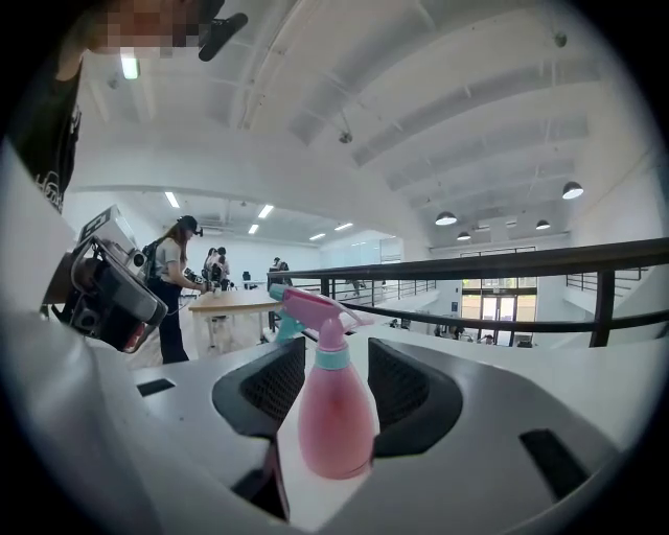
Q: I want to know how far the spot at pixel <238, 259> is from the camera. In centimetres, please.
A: 546.5 cm
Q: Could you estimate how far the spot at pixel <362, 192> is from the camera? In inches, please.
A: 149.3 in
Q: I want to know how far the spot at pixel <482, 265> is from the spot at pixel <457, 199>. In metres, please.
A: 5.405 m
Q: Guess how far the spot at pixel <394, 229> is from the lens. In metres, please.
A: 4.597 m
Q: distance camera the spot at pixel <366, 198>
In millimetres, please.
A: 3888 mm
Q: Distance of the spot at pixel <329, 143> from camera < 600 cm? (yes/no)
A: Yes
